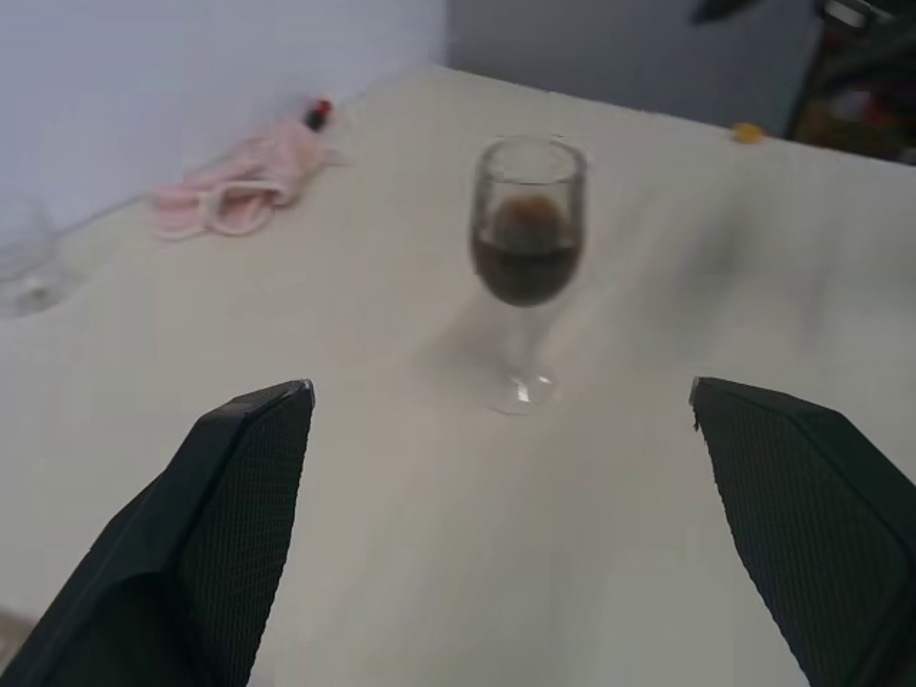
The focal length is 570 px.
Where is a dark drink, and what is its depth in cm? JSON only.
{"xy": [525, 254], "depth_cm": 31.8}
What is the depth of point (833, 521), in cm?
6.8
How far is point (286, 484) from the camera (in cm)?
8.9
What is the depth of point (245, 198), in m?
0.580
